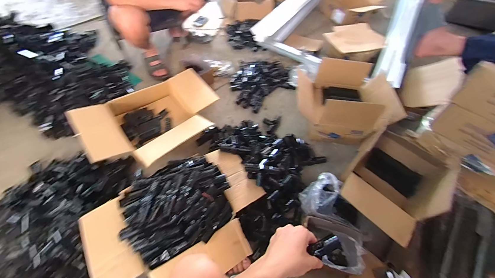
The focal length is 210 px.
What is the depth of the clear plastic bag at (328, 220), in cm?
79.6
